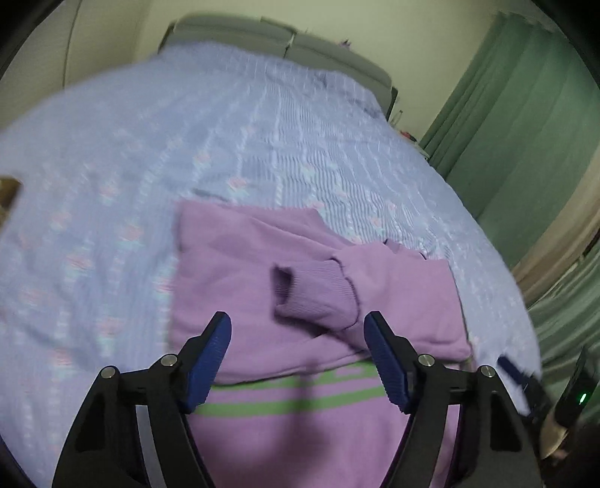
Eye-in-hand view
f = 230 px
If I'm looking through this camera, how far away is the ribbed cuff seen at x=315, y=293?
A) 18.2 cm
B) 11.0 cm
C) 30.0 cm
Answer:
A
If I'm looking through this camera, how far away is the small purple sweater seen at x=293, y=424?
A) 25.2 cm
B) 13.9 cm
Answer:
B
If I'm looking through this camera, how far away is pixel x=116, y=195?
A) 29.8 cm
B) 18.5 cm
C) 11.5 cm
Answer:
B
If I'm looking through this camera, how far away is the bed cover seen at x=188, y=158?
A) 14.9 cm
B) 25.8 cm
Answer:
B
